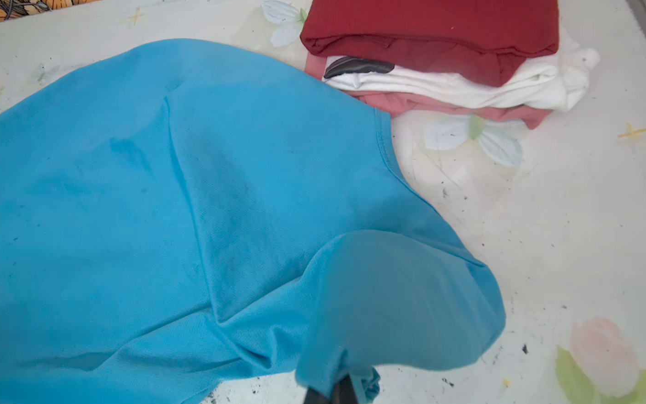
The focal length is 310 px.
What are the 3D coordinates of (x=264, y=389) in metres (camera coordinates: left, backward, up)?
(0.045, -0.236, -0.136)

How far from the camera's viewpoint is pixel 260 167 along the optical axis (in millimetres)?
292

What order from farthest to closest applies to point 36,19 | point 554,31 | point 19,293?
point 36,19 > point 19,293 > point 554,31

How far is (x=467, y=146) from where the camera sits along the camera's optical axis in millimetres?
279

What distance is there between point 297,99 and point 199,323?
0.685 ft

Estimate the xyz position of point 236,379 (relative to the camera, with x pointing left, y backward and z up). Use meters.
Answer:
(0.067, -0.237, -0.129)

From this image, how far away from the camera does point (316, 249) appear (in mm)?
257

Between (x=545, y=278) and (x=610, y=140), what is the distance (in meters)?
0.132

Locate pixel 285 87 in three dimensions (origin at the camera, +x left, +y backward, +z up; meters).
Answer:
(0.038, -0.315, 0.107)

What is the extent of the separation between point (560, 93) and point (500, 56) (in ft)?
0.180

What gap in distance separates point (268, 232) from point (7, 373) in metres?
0.250

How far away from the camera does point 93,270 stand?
29.5cm

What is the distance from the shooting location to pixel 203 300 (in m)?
0.263

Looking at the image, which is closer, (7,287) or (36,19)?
(7,287)

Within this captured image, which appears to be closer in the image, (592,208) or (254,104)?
(592,208)

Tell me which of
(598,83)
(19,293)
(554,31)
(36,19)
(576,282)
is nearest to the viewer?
(576,282)

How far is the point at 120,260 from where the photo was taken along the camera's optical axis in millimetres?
293

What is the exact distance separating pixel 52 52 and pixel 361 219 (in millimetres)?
508

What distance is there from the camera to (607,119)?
26.4 cm

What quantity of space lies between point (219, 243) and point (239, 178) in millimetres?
60

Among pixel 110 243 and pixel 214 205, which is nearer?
pixel 214 205

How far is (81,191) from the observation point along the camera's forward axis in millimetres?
324

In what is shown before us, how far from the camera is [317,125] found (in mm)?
297
